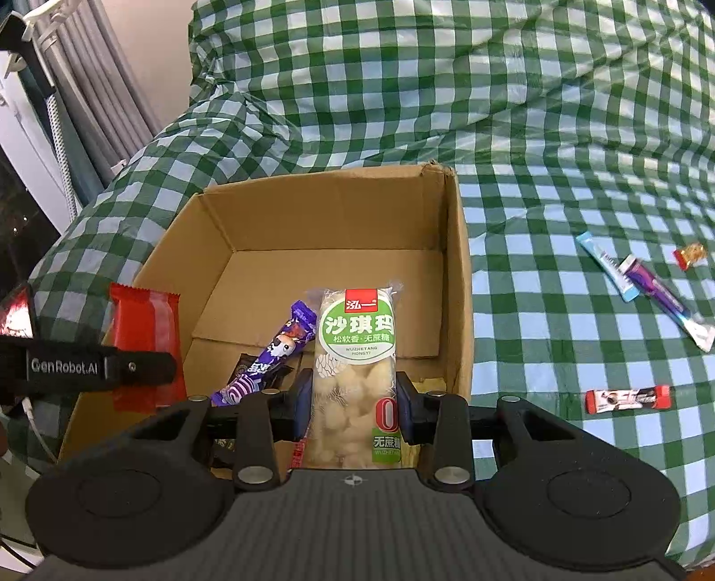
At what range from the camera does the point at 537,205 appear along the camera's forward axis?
1.279 ft

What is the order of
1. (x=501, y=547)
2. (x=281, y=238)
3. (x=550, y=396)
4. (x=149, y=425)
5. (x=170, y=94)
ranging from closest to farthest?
(x=501, y=547) < (x=149, y=425) < (x=550, y=396) < (x=281, y=238) < (x=170, y=94)

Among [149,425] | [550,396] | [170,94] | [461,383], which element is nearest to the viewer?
[149,425]

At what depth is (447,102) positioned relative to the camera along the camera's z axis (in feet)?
1.469

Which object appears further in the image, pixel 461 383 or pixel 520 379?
pixel 520 379

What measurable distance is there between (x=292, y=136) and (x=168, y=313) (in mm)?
460

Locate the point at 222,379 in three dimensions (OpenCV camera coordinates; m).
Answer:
(-0.128, 0.078, 0.302)

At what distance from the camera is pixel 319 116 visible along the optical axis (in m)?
0.525

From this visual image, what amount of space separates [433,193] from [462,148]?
9.97 inches

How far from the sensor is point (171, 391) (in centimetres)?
17.7

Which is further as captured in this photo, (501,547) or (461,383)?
(461,383)

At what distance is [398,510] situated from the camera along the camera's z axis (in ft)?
0.158

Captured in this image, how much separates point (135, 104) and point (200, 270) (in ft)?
2.516

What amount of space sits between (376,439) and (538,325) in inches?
10.06

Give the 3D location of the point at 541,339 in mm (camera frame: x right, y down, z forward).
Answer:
(181, 39, 287)

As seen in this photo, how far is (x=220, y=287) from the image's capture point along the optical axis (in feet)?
1.230

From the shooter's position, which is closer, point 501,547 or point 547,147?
point 501,547

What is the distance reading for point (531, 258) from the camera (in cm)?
34.9

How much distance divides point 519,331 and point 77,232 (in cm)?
51.6

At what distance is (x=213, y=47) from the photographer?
18.20 inches

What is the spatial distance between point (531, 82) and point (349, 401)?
53.2 centimetres

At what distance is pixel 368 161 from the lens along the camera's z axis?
483 millimetres

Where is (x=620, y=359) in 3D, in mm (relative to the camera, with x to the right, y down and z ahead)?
(261, 59, 248)
